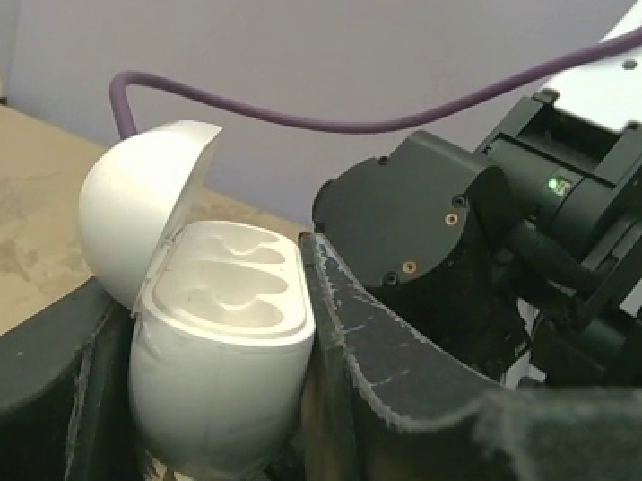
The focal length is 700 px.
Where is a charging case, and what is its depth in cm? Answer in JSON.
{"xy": [214, 291], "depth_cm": 10.2}
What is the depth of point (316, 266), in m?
0.12
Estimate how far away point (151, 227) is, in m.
0.09
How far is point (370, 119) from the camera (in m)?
0.80
